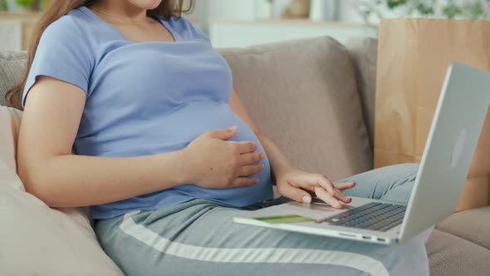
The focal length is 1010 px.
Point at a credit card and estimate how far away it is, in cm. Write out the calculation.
Pixel: (283, 219)
Opposite edges: (252, 218), (314, 219)
Size in pixels = sqrt((314 - 252)**2 + (219 - 218)**2) = 62 px
Physical size ~ 13.3 cm
Distance = focal length * physical size / size in pixels = 1010 * 13.3 / 62 = 216.7 cm
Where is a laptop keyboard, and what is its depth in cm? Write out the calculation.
Pixel: (369, 217)
Opposite edges: (316, 221), (404, 213)
Size in pixels = sqrt((404 - 316)**2 + (221 - 213)**2) = 88 px
Physical size ~ 19.7 cm
Distance = focal length * physical size / size in pixels = 1010 * 19.7 / 88 = 226.1 cm
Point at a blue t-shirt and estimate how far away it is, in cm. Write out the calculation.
Pixel: (144, 99)
Opposite edges: (50, 27), (271, 196)
Size in pixels = sqrt((271 - 50)**2 + (196 - 27)**2) = 278 px
Physical size ~ 70.3 cm
Distance = focal length * physical size / size in pixels = 1010 * 70.3 / 278 = 255.4 cm
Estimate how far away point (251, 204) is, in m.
2.63
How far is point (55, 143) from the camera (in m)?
2.39
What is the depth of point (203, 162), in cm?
244.2
